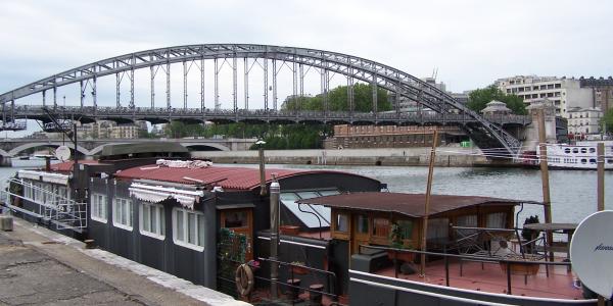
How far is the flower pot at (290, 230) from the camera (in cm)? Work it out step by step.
Edges: (279, 229), (299, 230)
Actual size ≈ 34.3 cm
Apparent size = √((299 − 279)² + (230 − 229)²) = 20 px
Focal length ≈ 630 px
Depth = focal length × actual size ÷ apparent size = 630 × 34.3 ÷ 20 = 1080.5 cm
